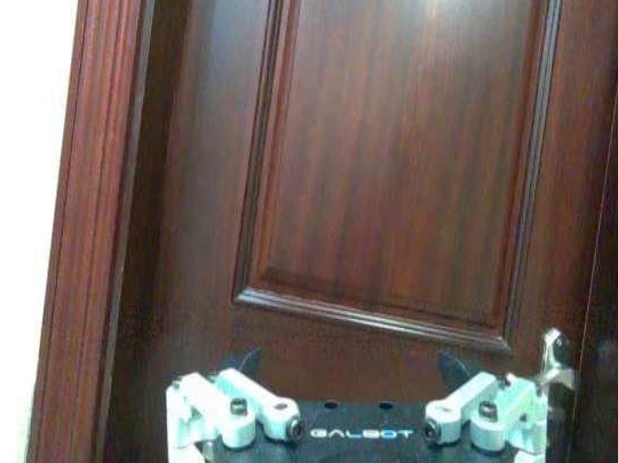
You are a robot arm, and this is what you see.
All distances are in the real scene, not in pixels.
Can you measure point (500, 189) to point (577, 284)?

17.7 cm

For this image, determine the depth of point (460, 188).

56.6 cm

From point (460, 188), how far is point (414, 231)?

9.0 cm

Camera distance of point (365, 97)?

56.0 cm

Point (365, 97) and point (494, 255): distance?

27.8 cm

